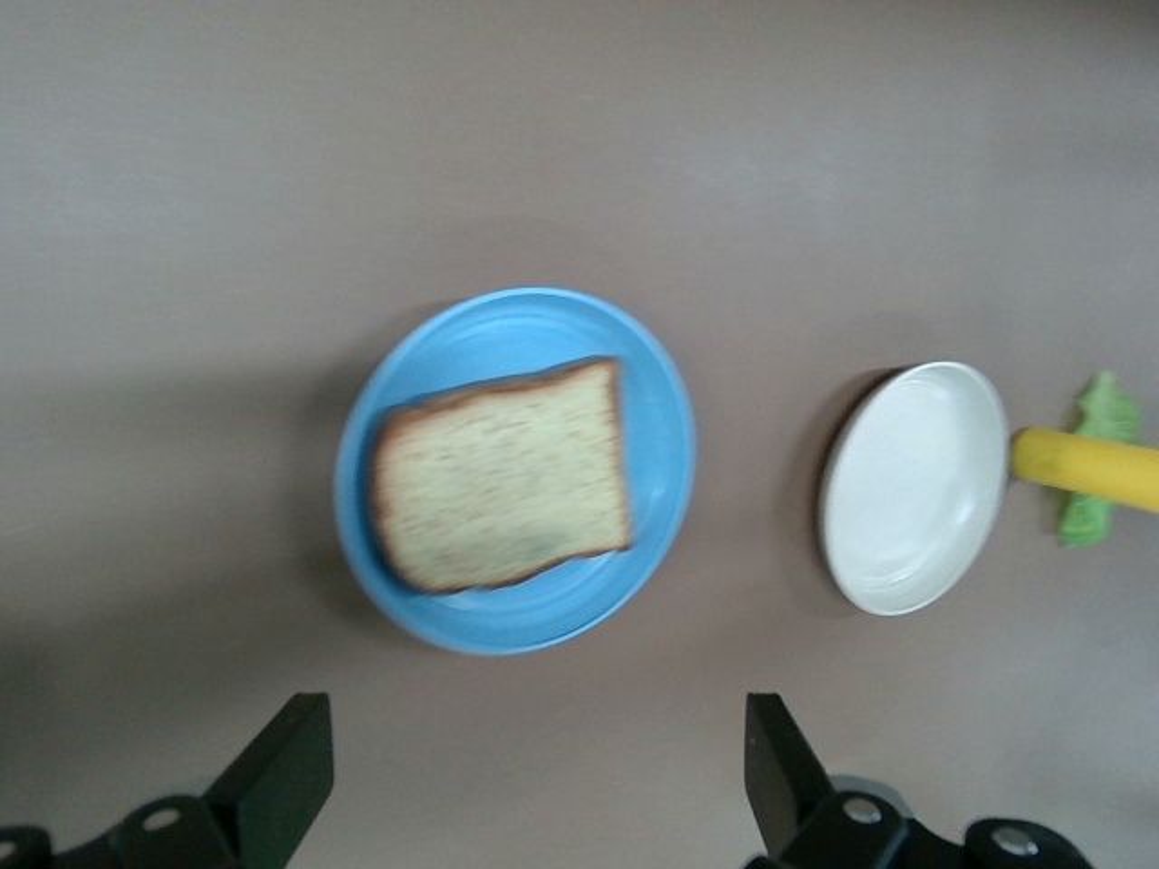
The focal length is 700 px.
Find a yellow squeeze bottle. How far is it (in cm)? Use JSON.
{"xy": [1116, 471], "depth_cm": 53.0}
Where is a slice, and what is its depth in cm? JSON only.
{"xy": [497, 484], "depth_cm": 37.0}
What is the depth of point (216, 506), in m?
0.325
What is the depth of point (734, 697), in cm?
51.4
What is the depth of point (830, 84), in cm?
44.1
